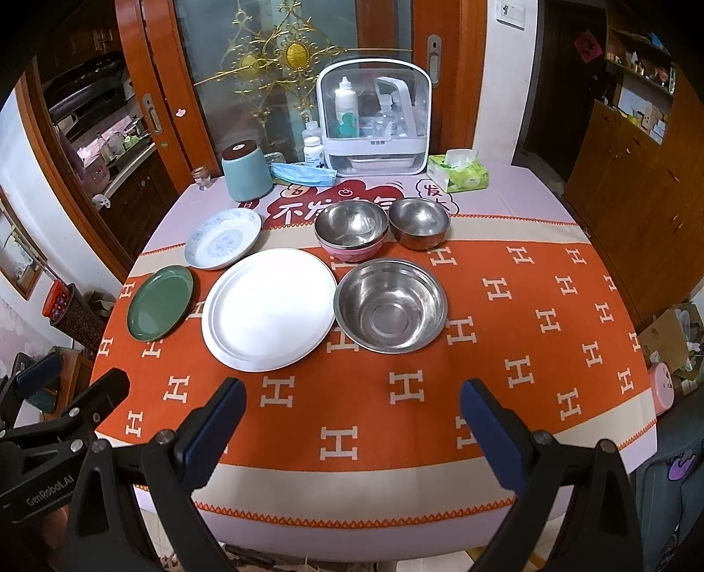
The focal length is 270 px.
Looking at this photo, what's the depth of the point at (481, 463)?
Looking through the camera, the point at (481, 463) is about 263 mm away.
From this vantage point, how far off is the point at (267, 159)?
Seen from the camera, the point at (267, 159) lies at a depth of 636 mm.
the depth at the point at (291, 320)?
The scene depth at the point at (291, 320) is 393 mm.
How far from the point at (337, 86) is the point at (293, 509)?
The point at (293, 509) and the point at (337, 86) are 751 mm apart.
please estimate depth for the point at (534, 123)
From the viewpoint of this photo, the point at (534, 123) is 2064 mm away.
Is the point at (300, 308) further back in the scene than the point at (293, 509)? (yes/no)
yes
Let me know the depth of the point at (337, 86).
The range from the camera to the point at (337, 86) is 450 mm.
